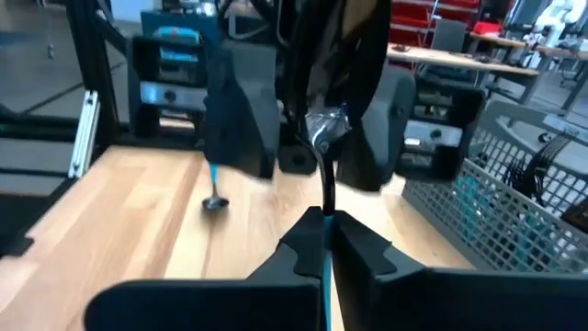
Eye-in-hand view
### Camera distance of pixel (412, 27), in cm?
372.5 centimetres

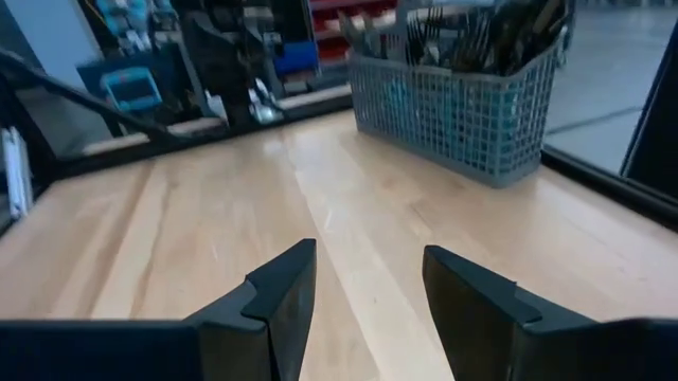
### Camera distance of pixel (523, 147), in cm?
39.0 centimetres

